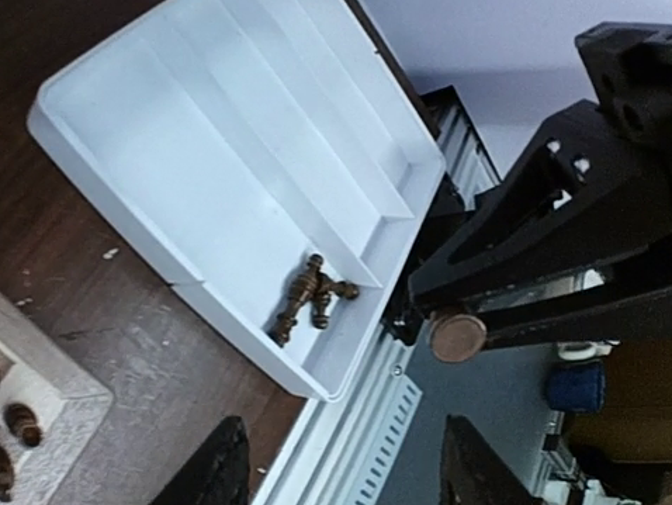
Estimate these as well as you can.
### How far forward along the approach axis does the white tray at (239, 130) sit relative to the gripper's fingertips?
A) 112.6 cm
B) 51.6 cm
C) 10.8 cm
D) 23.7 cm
D) 23.7 cm

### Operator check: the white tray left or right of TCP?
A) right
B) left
B) left

